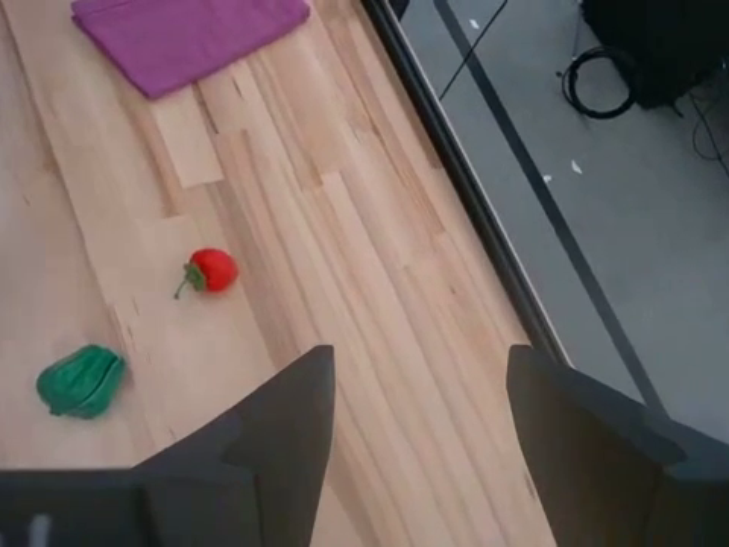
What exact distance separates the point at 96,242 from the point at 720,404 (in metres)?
2.18

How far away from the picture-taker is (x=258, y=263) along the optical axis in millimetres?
477

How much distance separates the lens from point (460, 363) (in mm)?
519

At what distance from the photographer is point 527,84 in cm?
198.9

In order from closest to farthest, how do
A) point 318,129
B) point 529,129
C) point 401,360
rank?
1. point 401,360
2. point 318,129
3. point 529,129

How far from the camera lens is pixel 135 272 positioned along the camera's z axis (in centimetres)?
43.6

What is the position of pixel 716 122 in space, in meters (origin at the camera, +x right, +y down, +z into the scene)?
(1.767, -0.759, 2.380)

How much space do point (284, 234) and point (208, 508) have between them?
0.46m

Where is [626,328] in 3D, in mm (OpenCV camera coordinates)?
(968, 205, 1767)

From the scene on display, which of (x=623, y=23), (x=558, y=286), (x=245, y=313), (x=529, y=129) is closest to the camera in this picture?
(x=245, y=313)

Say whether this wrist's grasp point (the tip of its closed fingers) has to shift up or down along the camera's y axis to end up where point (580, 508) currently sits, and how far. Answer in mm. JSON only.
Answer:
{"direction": "down", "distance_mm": 17}

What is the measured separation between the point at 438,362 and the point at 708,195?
2.30m

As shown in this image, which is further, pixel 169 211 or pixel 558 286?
pixel 558 286

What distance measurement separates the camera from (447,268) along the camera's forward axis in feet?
1.80

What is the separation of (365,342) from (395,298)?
0.06 meters

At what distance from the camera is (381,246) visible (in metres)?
0.53

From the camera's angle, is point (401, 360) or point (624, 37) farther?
point (624, 37)

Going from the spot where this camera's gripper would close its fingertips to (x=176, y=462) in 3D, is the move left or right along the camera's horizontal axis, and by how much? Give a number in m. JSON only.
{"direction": "left", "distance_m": 0.037}

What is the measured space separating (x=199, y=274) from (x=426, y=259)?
0.790ft

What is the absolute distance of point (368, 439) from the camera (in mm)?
461

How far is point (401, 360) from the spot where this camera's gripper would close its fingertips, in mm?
395

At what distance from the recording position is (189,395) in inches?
16.57

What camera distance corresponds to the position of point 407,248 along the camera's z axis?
54.0cm

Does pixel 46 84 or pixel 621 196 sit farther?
pixel 621 196

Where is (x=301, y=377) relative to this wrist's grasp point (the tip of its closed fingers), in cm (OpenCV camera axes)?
(-2.5, -0.1, -2.3)

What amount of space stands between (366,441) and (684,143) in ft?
8.06

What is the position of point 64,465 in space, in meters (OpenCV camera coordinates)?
(-0.227, 0.146, 0.376)
